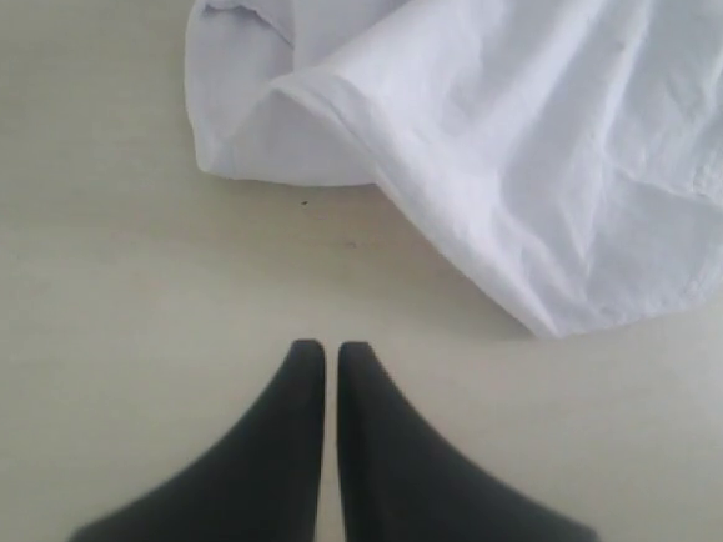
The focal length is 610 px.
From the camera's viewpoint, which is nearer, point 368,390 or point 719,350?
point 368,390

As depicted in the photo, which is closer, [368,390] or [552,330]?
[368,390]

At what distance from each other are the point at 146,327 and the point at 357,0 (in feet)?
0.590

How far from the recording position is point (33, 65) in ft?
0.745

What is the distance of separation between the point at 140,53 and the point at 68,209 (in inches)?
2.85

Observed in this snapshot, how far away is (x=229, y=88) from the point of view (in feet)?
0.834

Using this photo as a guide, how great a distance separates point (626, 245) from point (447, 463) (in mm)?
271

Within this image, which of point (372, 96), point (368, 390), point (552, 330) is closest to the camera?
point (368, 390)

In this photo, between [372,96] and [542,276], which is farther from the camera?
[542,276]

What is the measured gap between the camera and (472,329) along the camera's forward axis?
0.893 ft

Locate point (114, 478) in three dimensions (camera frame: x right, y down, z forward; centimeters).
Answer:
(-8.1, 6.8, 20.3)

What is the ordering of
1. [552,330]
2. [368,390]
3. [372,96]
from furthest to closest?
[552,330] > [372,96] > [368,390]

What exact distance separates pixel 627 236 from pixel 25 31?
282 mm

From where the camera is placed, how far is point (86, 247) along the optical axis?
0.710 ft

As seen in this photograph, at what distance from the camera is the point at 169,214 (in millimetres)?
232

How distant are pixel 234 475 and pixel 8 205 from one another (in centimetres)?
18.1

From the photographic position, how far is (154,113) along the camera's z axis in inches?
9.43

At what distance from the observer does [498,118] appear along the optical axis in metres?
0.280

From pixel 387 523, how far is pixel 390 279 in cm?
20.7

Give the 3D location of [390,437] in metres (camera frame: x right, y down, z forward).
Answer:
(0.004, 0.021, 0.079)

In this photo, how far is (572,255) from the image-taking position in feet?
0.982

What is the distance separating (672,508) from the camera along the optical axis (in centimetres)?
28.6

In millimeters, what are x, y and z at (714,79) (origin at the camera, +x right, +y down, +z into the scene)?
(186, -101, 329)
